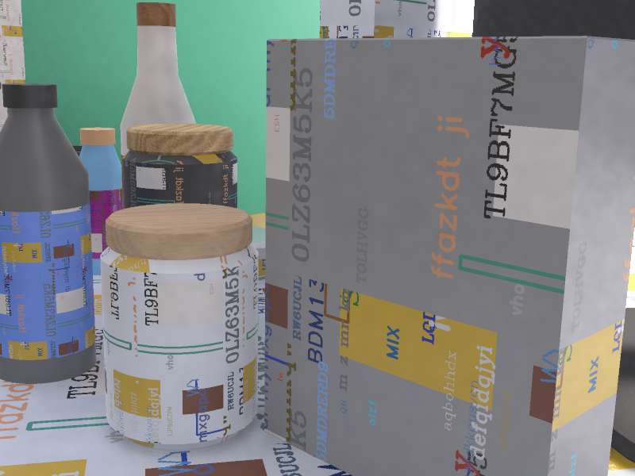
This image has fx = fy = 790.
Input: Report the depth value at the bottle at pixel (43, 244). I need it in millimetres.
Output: Roughly 454 mm.
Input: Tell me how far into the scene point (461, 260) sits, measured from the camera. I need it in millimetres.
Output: 310 mm or so.
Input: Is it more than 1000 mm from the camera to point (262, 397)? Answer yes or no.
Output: no
